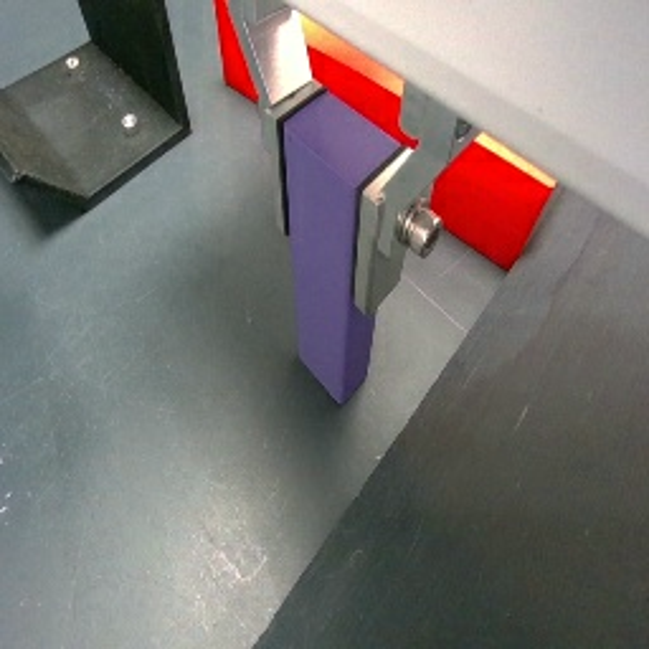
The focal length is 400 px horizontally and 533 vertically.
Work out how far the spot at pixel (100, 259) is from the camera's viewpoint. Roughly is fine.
Approx. 9 in.
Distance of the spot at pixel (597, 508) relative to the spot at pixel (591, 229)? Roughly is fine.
Approx. 5 in.
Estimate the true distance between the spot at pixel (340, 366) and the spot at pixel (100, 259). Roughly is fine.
Approx. 6 in.
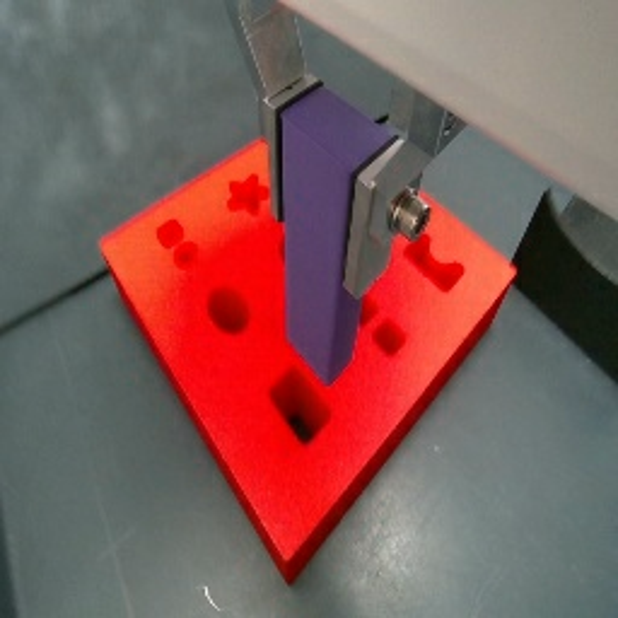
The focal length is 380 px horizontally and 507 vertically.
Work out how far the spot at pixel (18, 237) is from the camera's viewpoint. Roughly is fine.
Approx. 12 in.
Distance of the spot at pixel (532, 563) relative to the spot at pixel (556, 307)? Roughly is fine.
Approx. 6 in.
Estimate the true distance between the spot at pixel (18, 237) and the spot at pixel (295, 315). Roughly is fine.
Approx. 11 in.
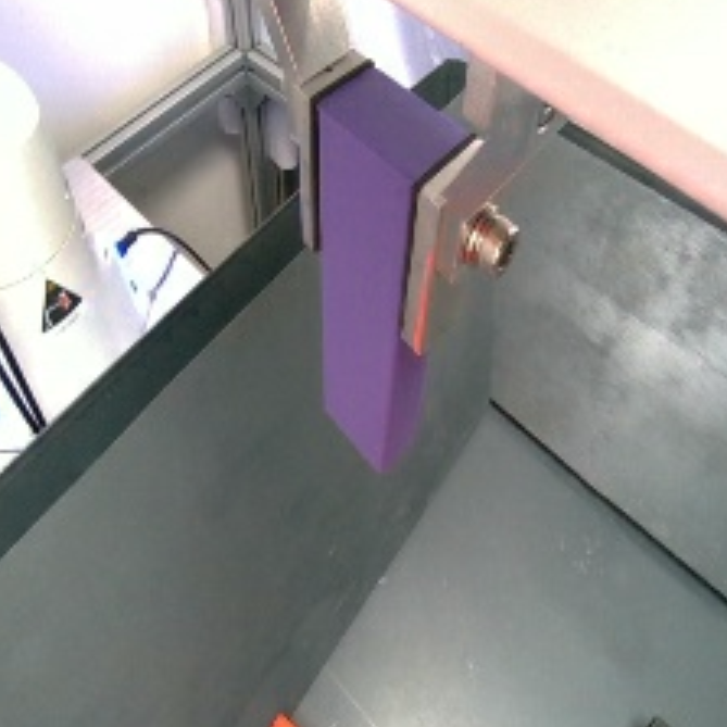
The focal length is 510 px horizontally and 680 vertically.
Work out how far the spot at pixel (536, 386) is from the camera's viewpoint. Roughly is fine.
Approx. 20 in.
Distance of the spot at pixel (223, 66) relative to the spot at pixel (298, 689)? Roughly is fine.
Approx. 28 in.
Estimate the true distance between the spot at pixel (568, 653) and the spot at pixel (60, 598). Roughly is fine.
Approx. 15 in.
